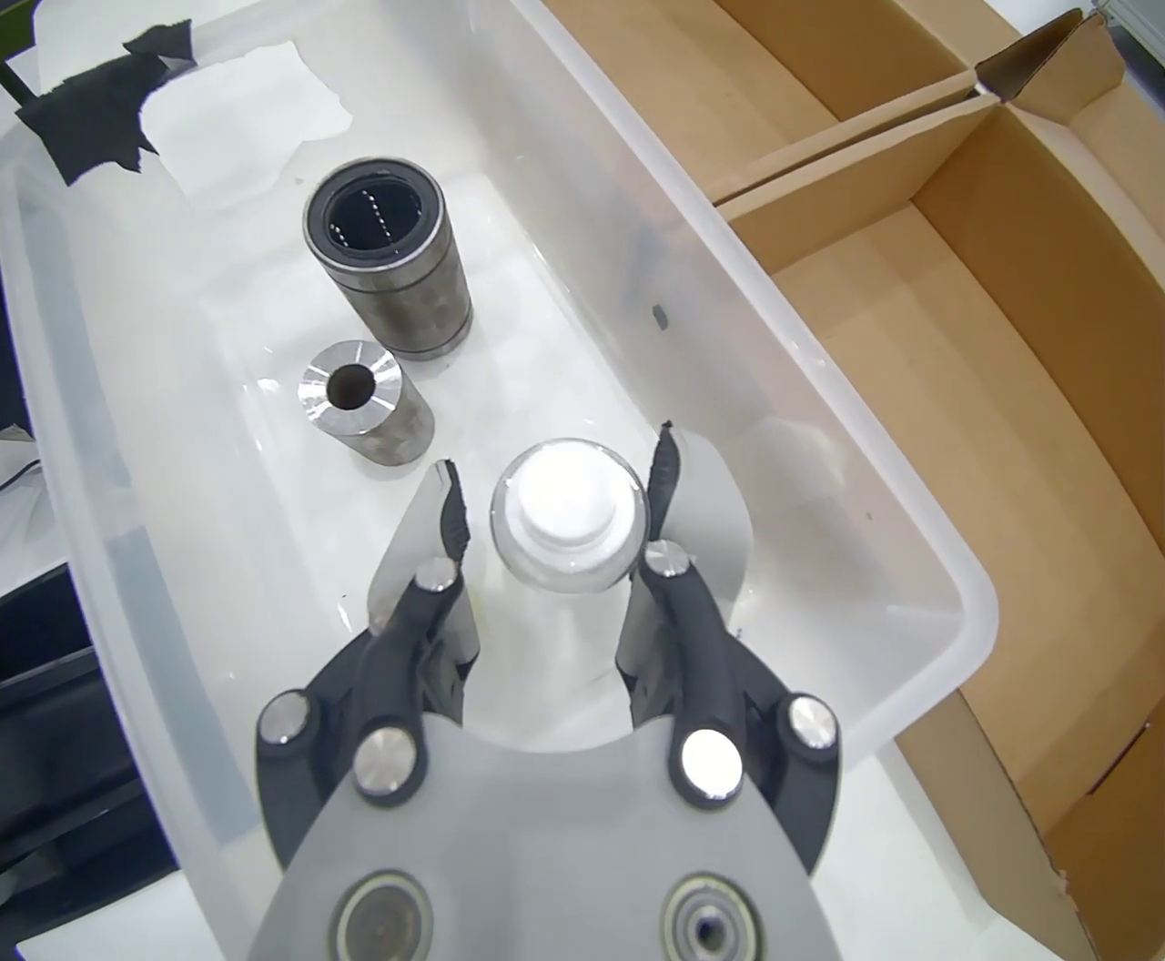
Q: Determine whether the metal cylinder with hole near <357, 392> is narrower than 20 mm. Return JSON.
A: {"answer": false}
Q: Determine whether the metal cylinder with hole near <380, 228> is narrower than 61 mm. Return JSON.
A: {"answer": true}
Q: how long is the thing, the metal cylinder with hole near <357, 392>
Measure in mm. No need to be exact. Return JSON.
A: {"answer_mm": 56}
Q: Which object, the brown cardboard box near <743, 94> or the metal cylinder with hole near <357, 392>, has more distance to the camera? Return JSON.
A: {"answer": "brown cardboard box"}
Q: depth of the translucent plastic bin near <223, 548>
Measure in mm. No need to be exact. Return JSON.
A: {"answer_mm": 161}
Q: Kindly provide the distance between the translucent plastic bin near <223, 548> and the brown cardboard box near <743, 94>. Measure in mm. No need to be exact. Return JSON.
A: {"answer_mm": 370}
